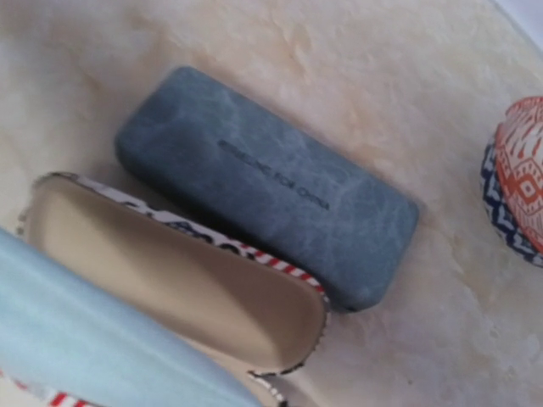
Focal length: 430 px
What's the camera depth reading for the spot at <189, 30>? Measure in cm. Answer: I'd say 28.4 centimeters.
What's the camera depth reading for the spot at <227, 359>? Measure in cm. Answer: I'd say 21.8 centimeters.
What's the camera depth reading for the spot at <518, 91>? Measure in cm. Answer: I'd say 32.2 centimeters.
What's the camera depth reading for the spot at <190, 131>? Measure in cm. Answer: I'd say 22.1 centimeters.
What's the camera depth reading for the spot at <438, 231>? Measure in cm. Answer: I'd say 26.5 centimeters.
What's the camera depth reading for the spot at <411, 79>? Measure in cm. Answer: I'd say 30.3 centimeters.
Find the distance between the spot at <51, 246> and the camera. Measure in cm. Answer: Roughly 21.2 centimeters.
